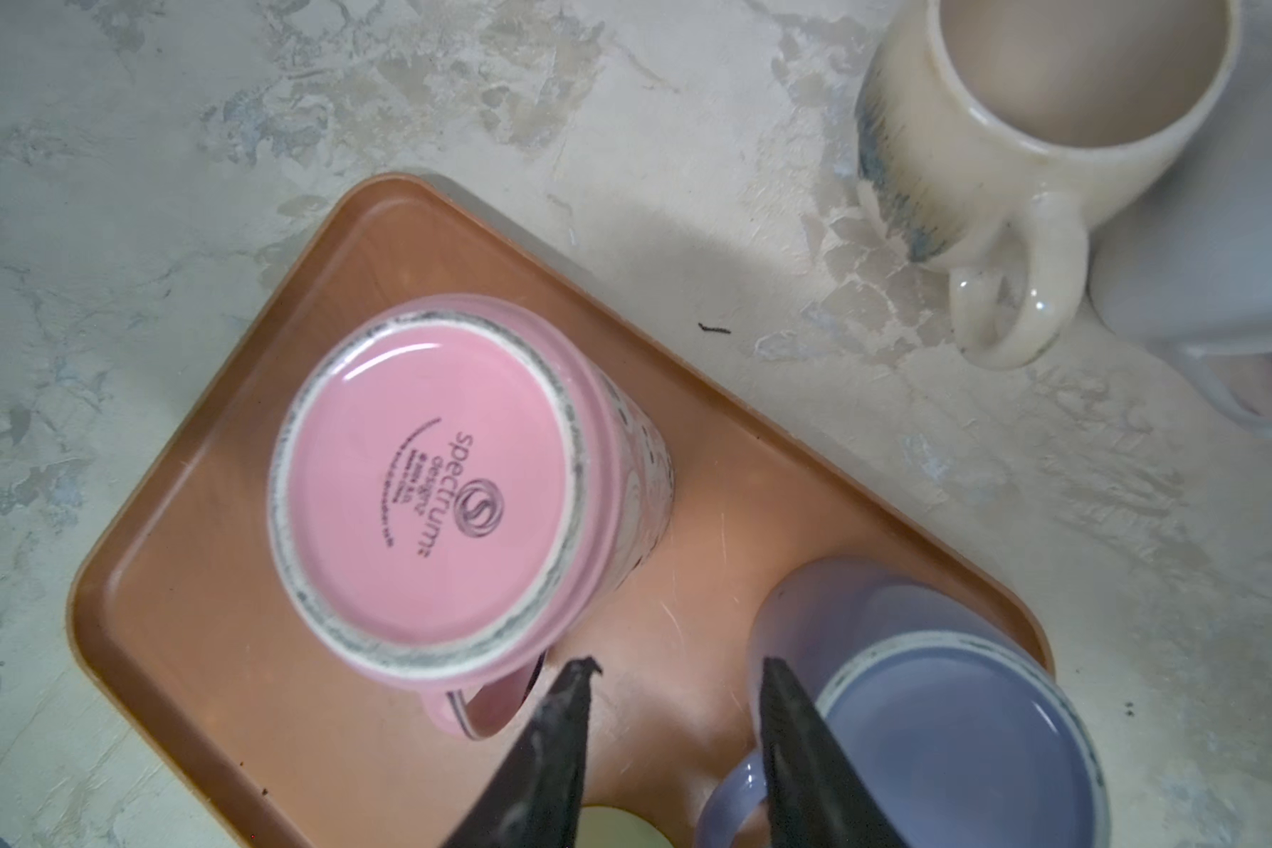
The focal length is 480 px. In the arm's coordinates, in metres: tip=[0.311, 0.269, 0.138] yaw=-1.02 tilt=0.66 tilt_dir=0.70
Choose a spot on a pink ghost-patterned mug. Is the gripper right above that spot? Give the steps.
Pink ghost-patterned mug: at (429, 495)
Spot straight below the gripper: (700, 596)
Error right in the image: about -0.056 m
Error up in the image: about 0.037 m
Image right, in the arm's axes = (cos(yaw), sin(yaw)) = (cos(-1.02), sin(-1.02)) = (0.523, -0.852)
Image up, in the arm's axes = (-sin(yaw), cos(yaw)) = (0.852, 0.523)
Move = error right * image right + error up * image up = -0.056 * (0.523, -0.852) + 0.037 * (0.852, 0.523) = (0.002, 0.067) m
New position = tip + move = (0.311, 0.269) + (0.002, 0.067) = (0.313, 0.336) m
Distance to move = sqrt(0.002^2 + 0.067^2) = 0.067 m
Lined up (within 0.02 m)? 0.067 >= 0.02, so no
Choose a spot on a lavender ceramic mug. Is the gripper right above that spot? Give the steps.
Lavender ceramic mug: at (954, 725)
Spot straight below the gripper: (700, 596)
Error right in the image: about 0.067 m
Error up in the image: about -0.015 m
Image right, in the arm's axes = (cos(yaw), sin(yaw)) = (cos(-1.02), sin(-1.02)) = (0.523, -0.852)
Image up, in the arm's axes = (-sin(yaw), cos(yaw)) = (0.852, 0.523)
Move = error right * image right + error up * image up = 0.067 * (0.523, -0.852) + (-0.015) * (0.852, 0.523) = (0.022, -0.065) m
New position = tip + move = (0.311, 0.269) + (0.022, -0.065) = (0.333, 0.204) m
Distance to move = sqrt(0.022^2 + (-0.065)^2) = 0.069 m
Lined up (within 0.02 m)? 0.069 >= 0.02, so no
